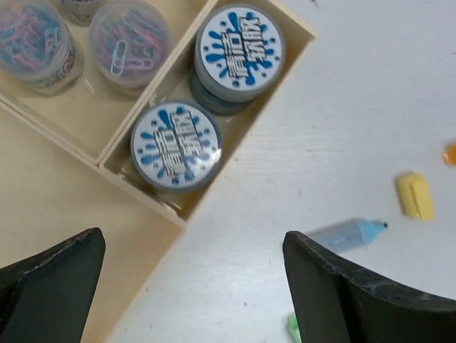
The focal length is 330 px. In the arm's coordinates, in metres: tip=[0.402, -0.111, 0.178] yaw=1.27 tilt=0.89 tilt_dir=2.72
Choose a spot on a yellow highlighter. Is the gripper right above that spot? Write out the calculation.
Yellow highlighter: pixel (413, 186)
Where the gripper would land: (180, 224)
Offset right in the picture ~ 0.224 m
Offset up in the picture ~ 0.029 m
Picture right, in the arm's axes = (cos(yaw), sin(yaw)) = (cos(1.27), sin(1.27)) = (0.296, 0.955)
Picture up, in the arm's axes = (-sin(yaw), cos(yaw)) = (-0.955, 0.296)
Move = offset right * picture right + offset up * picture up = 0.224 * (0.296, 0.955) + 0.029 * (-0.955, 0.296) = (0.039, 0.223) m
New position = tip + move = (0.402, -0.111) + (0.039, 0.223) = (0.441, 0.112) m
Length of the move = sqrt(0.039**2 + 0.223**2) = 0.226 m
Lined up (within 0.02 m)? 0.226 >= 0.02, so no
